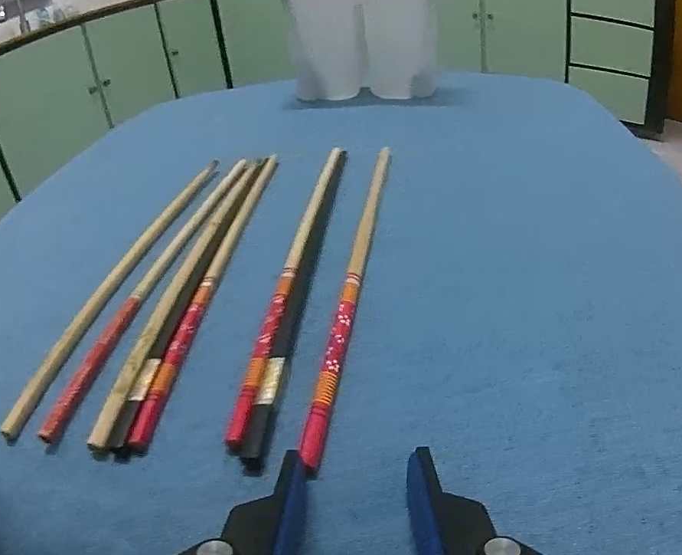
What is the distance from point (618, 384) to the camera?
0.136 metres

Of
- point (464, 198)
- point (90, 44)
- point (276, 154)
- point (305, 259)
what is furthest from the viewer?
point (90, 44)

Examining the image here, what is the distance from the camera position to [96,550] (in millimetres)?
108

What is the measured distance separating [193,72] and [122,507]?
2.303 meters

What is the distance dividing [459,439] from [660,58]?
84.50 inches

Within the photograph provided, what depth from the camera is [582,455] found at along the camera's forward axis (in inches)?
4.60

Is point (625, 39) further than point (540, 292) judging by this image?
Yes

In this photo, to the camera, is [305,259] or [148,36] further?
[148,36]

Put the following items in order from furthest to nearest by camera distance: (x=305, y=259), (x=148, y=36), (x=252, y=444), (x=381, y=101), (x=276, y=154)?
(x=148, y=36)
(x=381, y=101)
(x=276, y=154)
(x=305, y=259)
(x=252, y=444)

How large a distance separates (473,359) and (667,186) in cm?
22.0

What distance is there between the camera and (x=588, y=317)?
16.3cm

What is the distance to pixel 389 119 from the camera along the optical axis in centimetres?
38.1

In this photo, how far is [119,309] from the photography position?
20.5 centimetres

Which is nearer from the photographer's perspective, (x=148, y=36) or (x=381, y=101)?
(x=381, y=101)

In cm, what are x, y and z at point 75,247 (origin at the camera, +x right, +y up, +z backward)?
(-17.2, 2.5, -27.1)

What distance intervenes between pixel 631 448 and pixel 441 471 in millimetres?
60

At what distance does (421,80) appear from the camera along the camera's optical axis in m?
0.427

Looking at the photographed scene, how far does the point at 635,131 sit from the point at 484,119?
6.220 ft

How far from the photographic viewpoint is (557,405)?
0.437 feet

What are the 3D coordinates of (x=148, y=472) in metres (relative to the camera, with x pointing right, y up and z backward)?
(-0.062, -0.060, -0.130)

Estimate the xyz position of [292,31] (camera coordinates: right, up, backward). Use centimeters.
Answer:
(-4.9, 24.5, -41.8)

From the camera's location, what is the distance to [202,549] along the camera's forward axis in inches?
2.75
